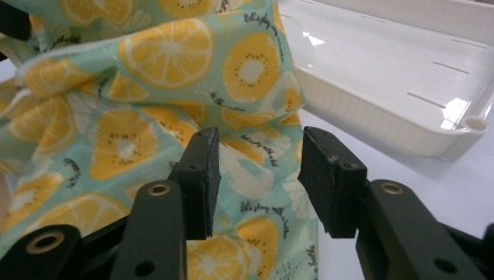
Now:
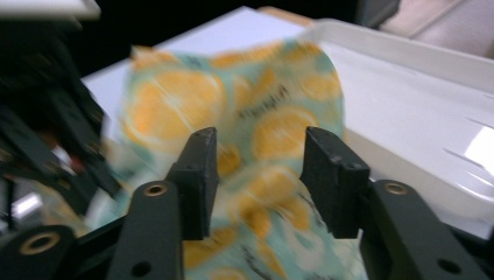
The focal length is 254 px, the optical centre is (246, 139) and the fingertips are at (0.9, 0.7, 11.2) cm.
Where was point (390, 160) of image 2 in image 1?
[350, 102]
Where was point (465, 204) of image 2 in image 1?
[423, 141]
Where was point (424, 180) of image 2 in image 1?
[384, 120]
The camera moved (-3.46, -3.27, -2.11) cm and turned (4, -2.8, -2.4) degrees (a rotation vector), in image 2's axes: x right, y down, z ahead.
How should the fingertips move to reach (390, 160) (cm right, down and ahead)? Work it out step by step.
Same point in image 1: (350, 102)
Lens distortion: small
Without the rotation = (350, 102) rotated by (-4, 2.8, 2.4) degrees = (365, 124)
Shift in y = 124 - 160 = -36 px
Pixels from centre = 124 - 139 = -15 px
Depth = (focal length * move down - pixels from centre * move ahead) / shift = (254 * (-3.27) - (-15) * (-2.11)) / (-36) = (-830.58 - 31.65) / (-36) = -862.23 / (-36) = 24.0 cm
Right of the camera ≈ 13.8 cm
Down from the camera ≈ 2.0 cm
From the fingertips = (right, down, depth) - fingertips = (13.8, 2.0, 24.0) - (0.9, 0.7, 11.2) = (12.9, 1.3, 12.8) cm
Between the fingers? no
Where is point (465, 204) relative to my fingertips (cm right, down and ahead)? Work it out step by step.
Same point in image 1: (423, 141)
Lens distortion: small
Without the rotation = (423, 141) rotated by (-4, 2.8, 2.4) degrees = (442, 167)
Shift in y = 167 - 204 = -37 px
Pixels from centre = 167 - 139 = 28 px
Depth = (focal length * move down - pixels from centre * move ahead) / shift = (254 * (-3.27) - 28 * (-2.11)) / (-37) = (-830.58 - (-59.08)) / (-37) = -771.5 / (-37) = 20.9 cm
Right of the camera ≈ 18.2 cm
Down from the camera ≈ 5.4 cm
From the fingertips = (right, down, depth) - fingertips = (18.2, 5.4, 20.9) - (0.9, 0.7, 11.2) = (17.3, 4.7, 9.7) cm
Between the fingers? no
